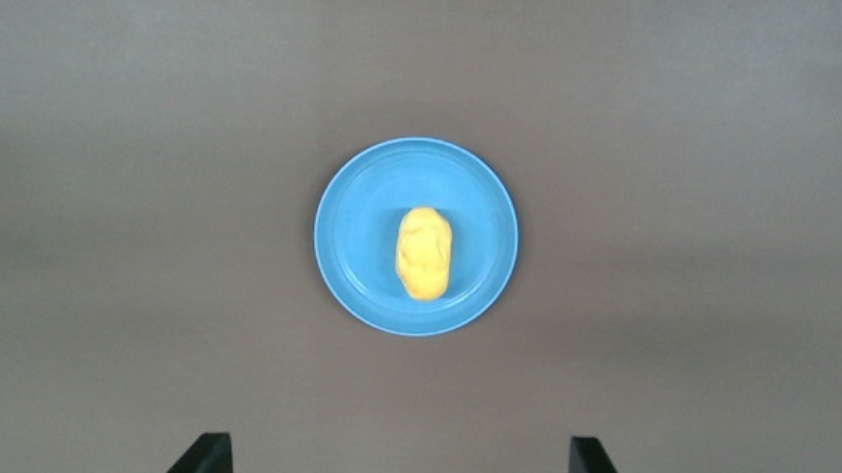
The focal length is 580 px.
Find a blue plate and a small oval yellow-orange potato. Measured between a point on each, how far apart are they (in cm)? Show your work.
Blue plate: at (399, 175), depth ≈ 56.4 cm
Small oval yellow-orange potato: at (426, 235), depth ≈ 52.7 cm
Offset in the image plane ≈ 6.5 cm
Depth offset = 56.4 - 52.7 = 3.7 cm
Distance = √(offset in the image plane² + depth offset²) = √(6.5² + 3.7²) = 7.5 cm
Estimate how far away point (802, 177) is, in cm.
56.5
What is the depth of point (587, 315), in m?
0.595
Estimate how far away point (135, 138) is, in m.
0.556
